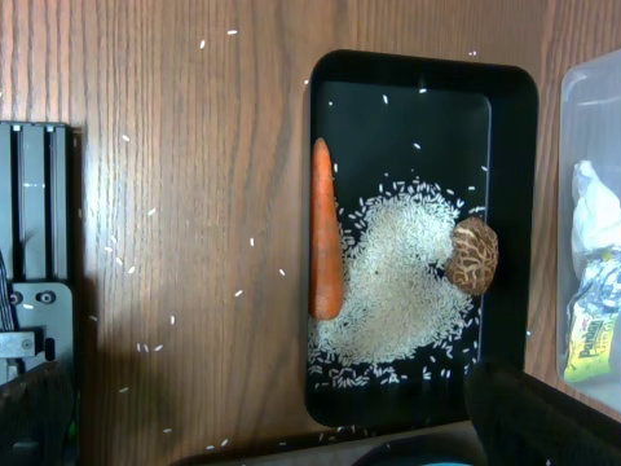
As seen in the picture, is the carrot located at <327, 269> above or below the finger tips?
The carrot located at <327, 269> appears above the finger tips in the picture.
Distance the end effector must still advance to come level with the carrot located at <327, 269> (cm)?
Still 19.7 cm.
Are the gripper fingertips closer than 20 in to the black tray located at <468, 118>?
Yep.
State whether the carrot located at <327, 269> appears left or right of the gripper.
I'd say right.
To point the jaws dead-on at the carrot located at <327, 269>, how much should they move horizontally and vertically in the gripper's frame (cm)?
Shift 4.3 cm to the right and 8.8 cm down.
